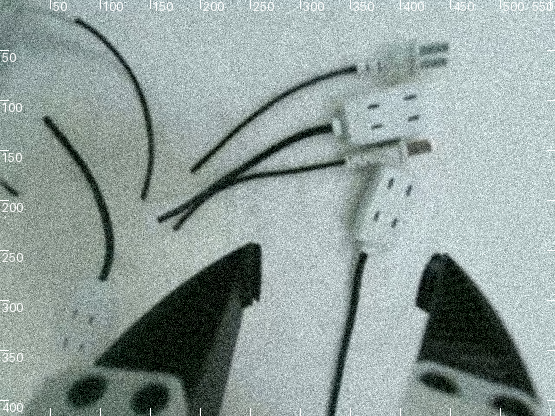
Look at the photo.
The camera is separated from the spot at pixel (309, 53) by 254 millimeters.
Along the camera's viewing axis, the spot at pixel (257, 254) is 133 millimeters out.
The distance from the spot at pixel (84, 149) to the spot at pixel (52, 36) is 80 millimeters.
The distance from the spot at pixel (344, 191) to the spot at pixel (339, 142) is 32 millimeters.
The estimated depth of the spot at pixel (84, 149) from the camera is 283 millimeters.
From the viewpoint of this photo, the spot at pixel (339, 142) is 260 millimeters away.
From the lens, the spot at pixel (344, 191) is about 263 millimeters away.
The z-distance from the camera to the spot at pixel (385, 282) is 268 millimeters.
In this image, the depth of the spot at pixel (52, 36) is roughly 274 millimeters.
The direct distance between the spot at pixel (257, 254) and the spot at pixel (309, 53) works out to 169 millimeters.
